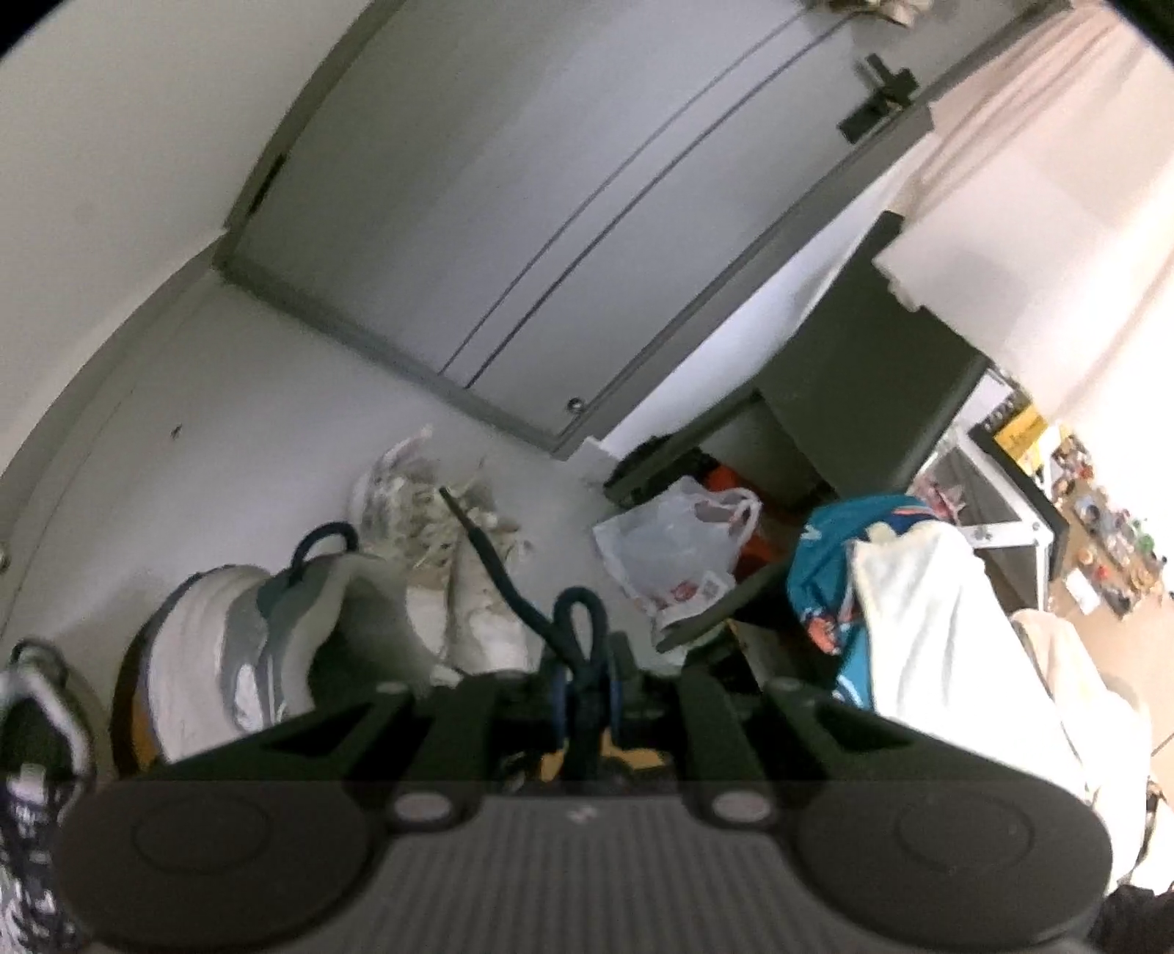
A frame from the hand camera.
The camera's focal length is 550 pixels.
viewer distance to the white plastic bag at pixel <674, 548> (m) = 0.85
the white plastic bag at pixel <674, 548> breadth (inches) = 10
